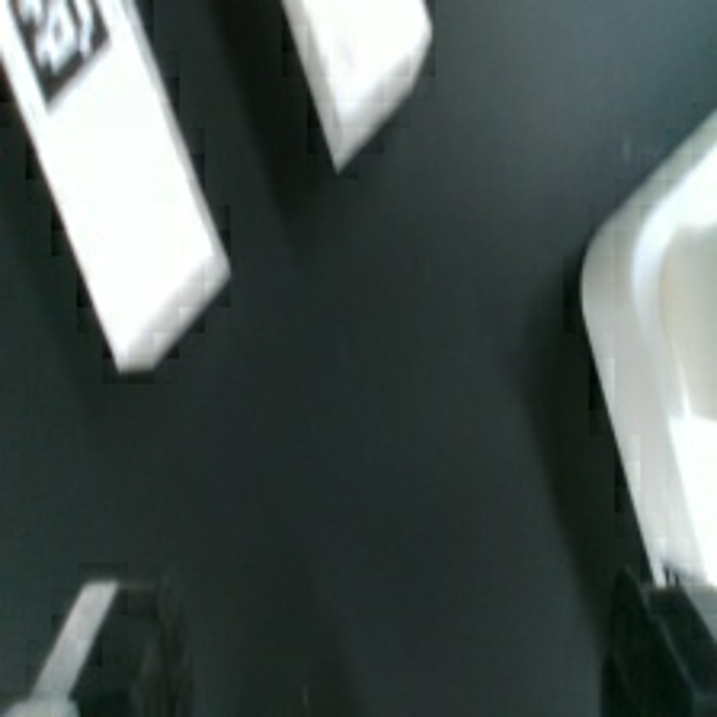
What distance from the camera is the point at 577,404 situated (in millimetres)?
181

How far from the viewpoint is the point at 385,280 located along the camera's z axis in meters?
0.173

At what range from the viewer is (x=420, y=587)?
17.4cm

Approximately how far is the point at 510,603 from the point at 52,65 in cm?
16.9

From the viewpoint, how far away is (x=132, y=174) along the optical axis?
0.138 m

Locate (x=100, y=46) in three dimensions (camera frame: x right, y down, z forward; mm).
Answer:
(-71, -47, 137)

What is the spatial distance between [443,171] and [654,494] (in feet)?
0.305

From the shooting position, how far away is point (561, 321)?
0.180 metres

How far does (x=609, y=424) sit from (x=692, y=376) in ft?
0.118

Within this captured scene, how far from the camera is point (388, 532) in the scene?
0.173 meters

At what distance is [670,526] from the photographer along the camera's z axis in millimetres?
166

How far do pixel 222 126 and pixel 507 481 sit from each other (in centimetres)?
11.9

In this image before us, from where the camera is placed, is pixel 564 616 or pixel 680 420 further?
pixel 564 616

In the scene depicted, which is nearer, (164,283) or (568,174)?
(164,283)

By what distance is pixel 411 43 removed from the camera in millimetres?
143

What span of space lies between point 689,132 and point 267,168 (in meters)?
0.152

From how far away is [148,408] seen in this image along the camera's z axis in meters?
0.164

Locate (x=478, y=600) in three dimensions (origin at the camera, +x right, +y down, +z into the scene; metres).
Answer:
(0.040, 0.048, 0.177)

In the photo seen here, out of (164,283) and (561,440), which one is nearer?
(164,283)

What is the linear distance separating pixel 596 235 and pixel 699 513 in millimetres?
61

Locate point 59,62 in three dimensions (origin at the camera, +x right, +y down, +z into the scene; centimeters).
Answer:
(-8.1, -4.4, 13.6)
